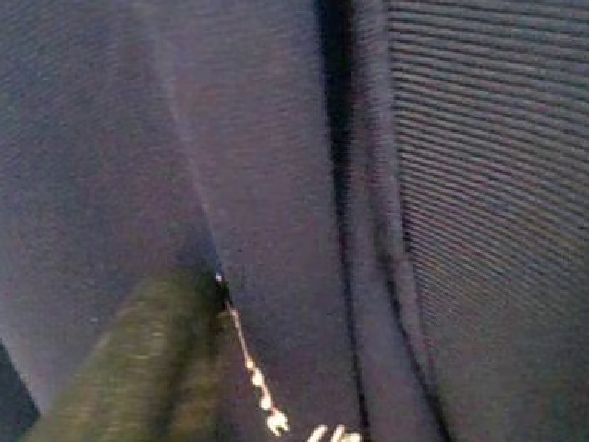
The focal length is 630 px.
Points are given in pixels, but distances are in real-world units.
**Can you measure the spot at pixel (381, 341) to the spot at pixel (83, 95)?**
0.056 metres

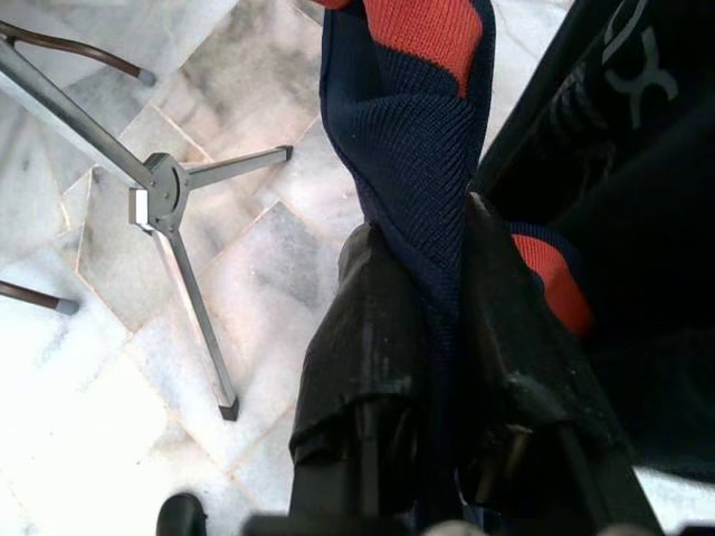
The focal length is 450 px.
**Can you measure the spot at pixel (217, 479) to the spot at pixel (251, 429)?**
0.086 metres

